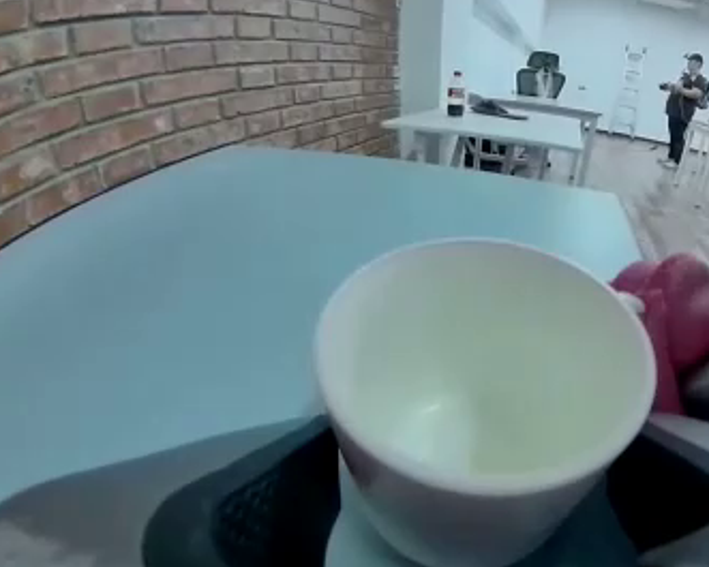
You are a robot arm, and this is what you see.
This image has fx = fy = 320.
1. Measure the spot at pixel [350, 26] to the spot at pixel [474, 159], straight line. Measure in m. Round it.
0.91 m.
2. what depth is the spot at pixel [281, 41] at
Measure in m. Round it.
0.74 m.
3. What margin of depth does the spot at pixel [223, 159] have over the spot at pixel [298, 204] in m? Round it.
0.23 m.
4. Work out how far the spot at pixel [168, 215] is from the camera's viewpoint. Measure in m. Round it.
0.42 m.
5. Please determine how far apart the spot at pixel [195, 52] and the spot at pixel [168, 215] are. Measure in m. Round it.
0.43 m.
